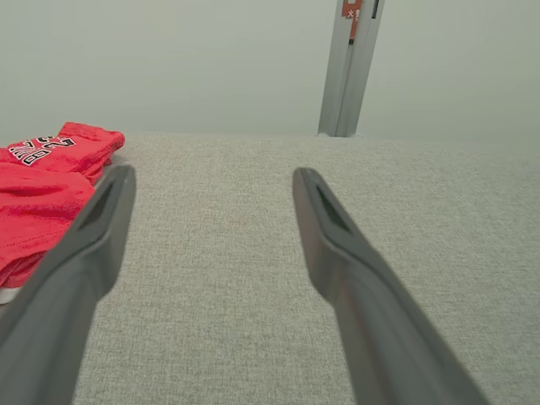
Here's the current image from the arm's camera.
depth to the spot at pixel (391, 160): 18 inches
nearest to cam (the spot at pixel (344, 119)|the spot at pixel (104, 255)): The spot at pixel (104, 255)
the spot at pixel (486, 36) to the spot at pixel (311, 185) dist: 31 inches
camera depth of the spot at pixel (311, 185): 4 inches
